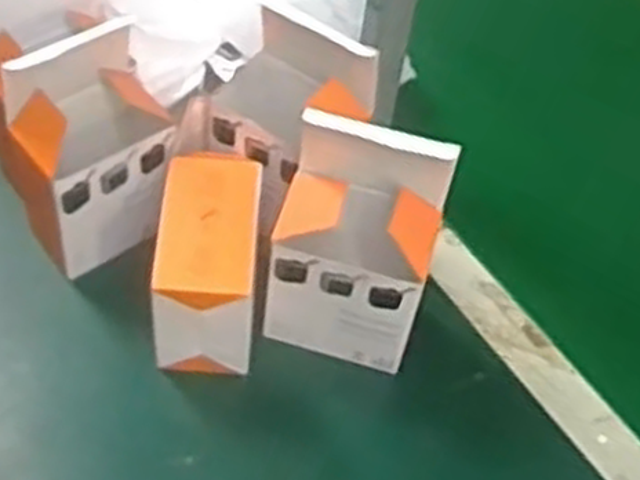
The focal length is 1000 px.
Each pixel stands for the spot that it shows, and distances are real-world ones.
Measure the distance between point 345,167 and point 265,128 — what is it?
0.086m

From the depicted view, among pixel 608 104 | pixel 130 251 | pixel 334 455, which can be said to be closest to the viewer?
pixel 334 455

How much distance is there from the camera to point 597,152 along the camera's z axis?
43.33 inches

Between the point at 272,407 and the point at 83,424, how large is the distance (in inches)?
4.94

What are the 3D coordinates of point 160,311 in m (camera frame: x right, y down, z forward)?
(-0.102, 0.045, 0.633)

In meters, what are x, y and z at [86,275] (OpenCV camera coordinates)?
(-0.167, 0.025, 0.704)

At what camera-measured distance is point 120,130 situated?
70.3 centimetres

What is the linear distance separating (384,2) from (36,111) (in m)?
0.238

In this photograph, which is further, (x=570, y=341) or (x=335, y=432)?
(x=570, y=341)

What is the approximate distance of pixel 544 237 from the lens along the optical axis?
1.157 meters

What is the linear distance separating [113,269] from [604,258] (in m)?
0.608

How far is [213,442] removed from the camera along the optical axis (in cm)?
64.6

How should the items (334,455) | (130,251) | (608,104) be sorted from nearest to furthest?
(334,455), (130,251), (608,104)

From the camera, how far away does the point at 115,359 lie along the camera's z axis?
67.3cm

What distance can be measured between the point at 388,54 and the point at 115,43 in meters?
0.189

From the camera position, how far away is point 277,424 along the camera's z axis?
0.659 meters

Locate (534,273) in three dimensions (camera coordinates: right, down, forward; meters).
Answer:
(0.241, 0.039, 1.169)

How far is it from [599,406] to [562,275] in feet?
1.563

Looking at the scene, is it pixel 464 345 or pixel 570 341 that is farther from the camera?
pixel 570 341

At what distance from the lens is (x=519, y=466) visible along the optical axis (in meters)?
0.649

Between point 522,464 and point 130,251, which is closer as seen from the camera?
point 522,464

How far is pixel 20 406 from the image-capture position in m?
0.641

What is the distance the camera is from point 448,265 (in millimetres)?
745
